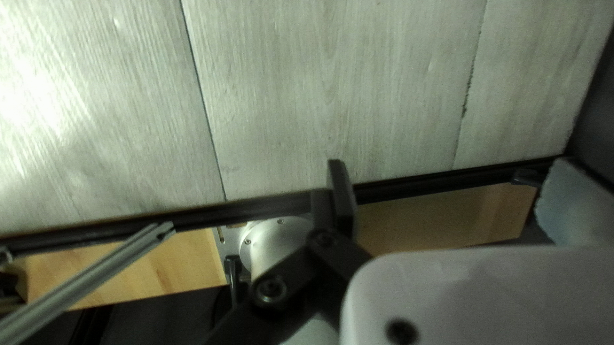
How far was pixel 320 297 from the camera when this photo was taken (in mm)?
109

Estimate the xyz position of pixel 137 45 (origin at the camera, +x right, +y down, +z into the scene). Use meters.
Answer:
(-0.161, -0.122, 0.333)

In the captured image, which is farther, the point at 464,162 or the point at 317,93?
the point at 464,162

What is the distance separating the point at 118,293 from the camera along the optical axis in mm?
509

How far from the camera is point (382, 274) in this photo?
3.12 inches

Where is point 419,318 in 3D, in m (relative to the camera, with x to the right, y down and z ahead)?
(0.024, 0.030, 0.070)

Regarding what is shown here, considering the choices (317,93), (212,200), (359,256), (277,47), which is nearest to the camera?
(359,256)

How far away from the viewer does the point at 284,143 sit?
1.351 ft

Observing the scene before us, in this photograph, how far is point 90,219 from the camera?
1.419ft

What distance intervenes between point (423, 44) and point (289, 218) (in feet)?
0.860

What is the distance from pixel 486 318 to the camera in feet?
0.224

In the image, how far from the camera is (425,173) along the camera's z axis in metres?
0.465

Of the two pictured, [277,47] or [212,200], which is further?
[212,200]

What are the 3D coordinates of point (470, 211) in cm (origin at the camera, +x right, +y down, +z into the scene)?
(24.9, 6.0, 51.0)

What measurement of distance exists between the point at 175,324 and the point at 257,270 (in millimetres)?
514

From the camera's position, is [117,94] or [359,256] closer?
[359,256]

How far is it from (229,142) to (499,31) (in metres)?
0.323

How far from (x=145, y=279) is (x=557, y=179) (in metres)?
0.516

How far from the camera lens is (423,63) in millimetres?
381

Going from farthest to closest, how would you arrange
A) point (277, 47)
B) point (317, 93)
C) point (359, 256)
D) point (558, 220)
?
point (317, 93)
point (277, 47)
point (558, 220)
point (359, 256)

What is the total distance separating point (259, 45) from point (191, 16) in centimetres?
6.8

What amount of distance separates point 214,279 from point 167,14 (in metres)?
0.367

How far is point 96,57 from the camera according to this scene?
0.334 meters
